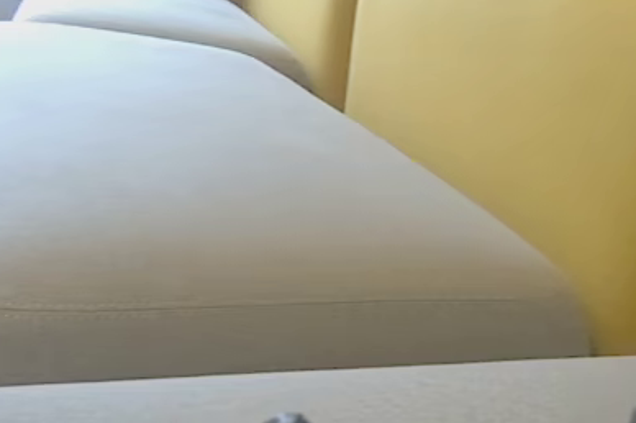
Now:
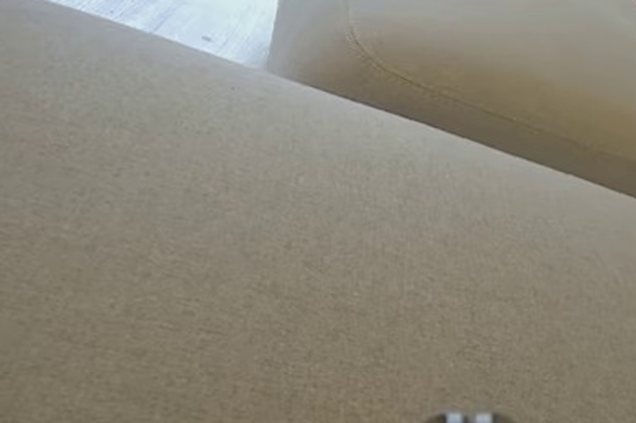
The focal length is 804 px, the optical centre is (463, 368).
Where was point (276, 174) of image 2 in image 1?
out of view
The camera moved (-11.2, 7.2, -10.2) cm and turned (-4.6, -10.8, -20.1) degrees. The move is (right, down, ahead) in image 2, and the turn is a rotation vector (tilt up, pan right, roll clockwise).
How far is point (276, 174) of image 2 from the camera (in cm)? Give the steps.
Same point in image 1: out of view, so can't triangulate
Depth by eye ≈ 33.9 cm
